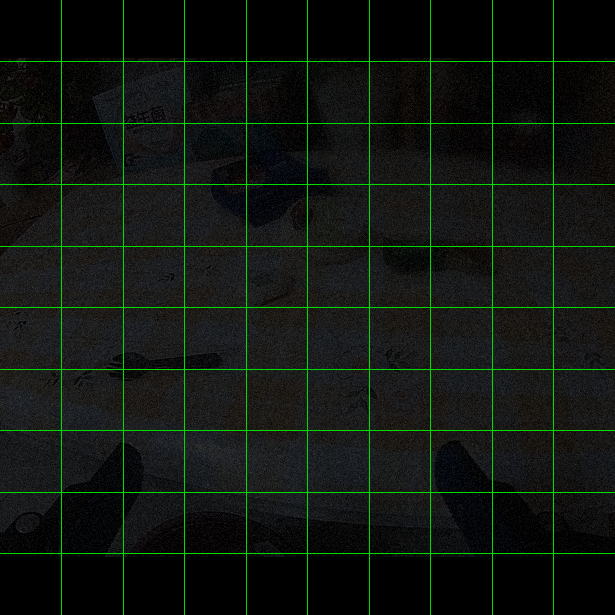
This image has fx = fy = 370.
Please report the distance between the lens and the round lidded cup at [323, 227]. From the viewpoint of this photo, the round lidded cup at [323, 227] is 37 centimetres away.
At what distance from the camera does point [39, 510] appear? The z-distance from the camera to point [39, 510] is 62 centimetres.
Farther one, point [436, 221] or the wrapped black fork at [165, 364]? For point [436, 221] versus the wrapped black fork at [165, 364], the deeper object is point [436, 221].
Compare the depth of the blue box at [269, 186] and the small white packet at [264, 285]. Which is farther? Of the blue box at [269, 186] and the small white packet at [264, 285], the one with the larger depth is the blue box.
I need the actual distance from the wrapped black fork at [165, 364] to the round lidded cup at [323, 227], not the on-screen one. The direct distance between the wrapped black fork at [165, 364] and the round lidded cup at [323, 227] works out to 20 centimetres.
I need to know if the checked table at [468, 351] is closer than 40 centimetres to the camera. yes
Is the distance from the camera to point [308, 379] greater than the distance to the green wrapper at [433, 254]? no
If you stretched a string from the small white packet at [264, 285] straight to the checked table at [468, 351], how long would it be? The distance separating the small white packet at [264, 285] and the checked table at [468, 351] is roughly 19 centimetres.
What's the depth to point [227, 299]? The range from the camera to point [227, 299] is 35 centimetres.
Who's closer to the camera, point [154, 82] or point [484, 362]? Depth-wise, of point [154, 82] and point [484, 362], the nearer is point [484, 362].
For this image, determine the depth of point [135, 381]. From the look of it, point [135, 381] is 28 centimetres from the camera.
